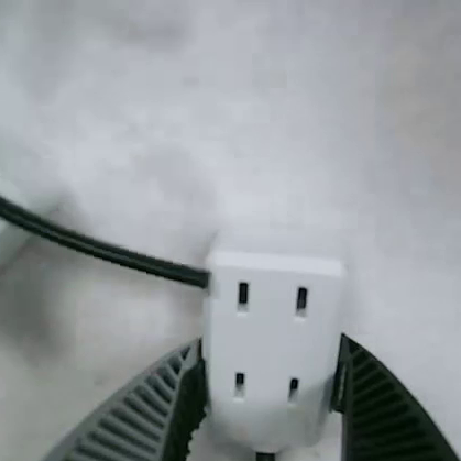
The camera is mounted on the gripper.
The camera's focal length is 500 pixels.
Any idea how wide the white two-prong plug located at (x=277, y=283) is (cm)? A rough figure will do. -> 3 centimetres
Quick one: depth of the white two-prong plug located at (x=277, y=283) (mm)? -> 105 millimetres
